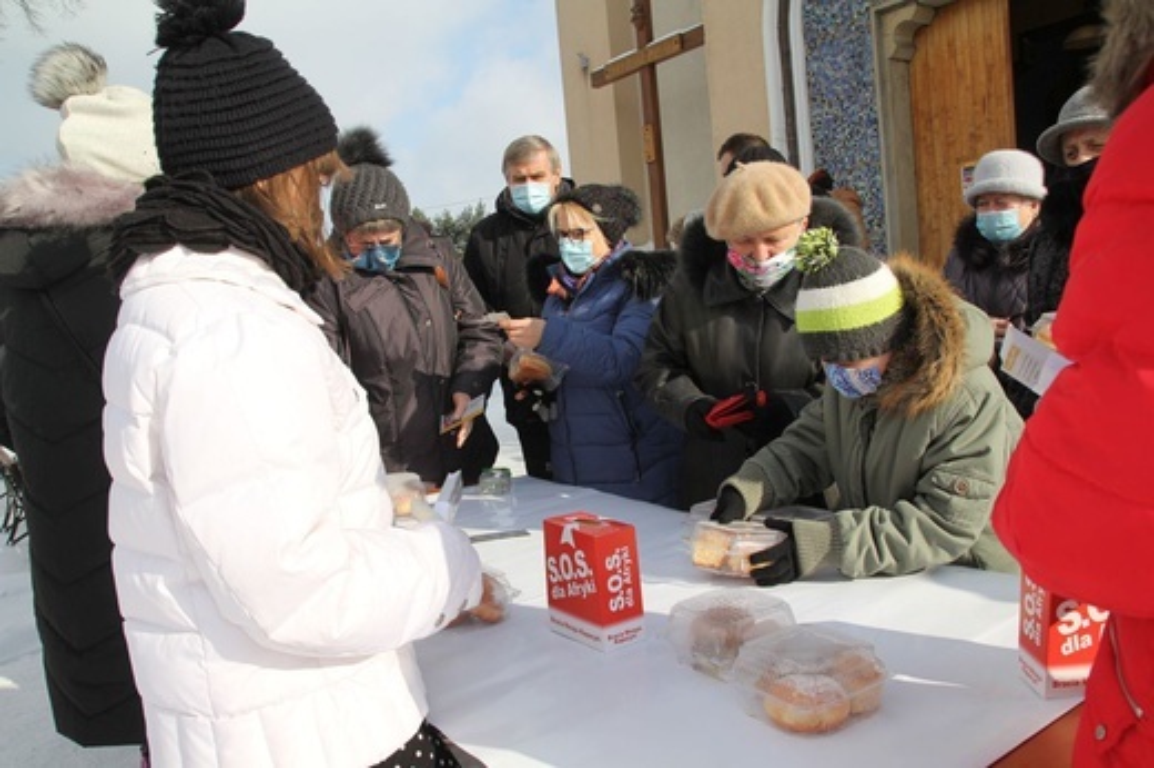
Input: Estimate the distance between the camera and the striped green knit hat seen at [844, 300]. I need it in m.
Output: 2.18 meters.
Input: Please compare the dark scarf and the black glove seen at [775, 558] and say which is nearer to the camera.
Output: Should be the dark scarf.
Input: Camera-to-glazed donut seen at [806, 702] range? I need it in m.
Output: It's about 1.66 meters away.
Input: Work out how far the black glove seen at [775, 558] is from the glazed donut seen at [806, 702]. I need it in m.
Output: It comes to 0.51 meters.
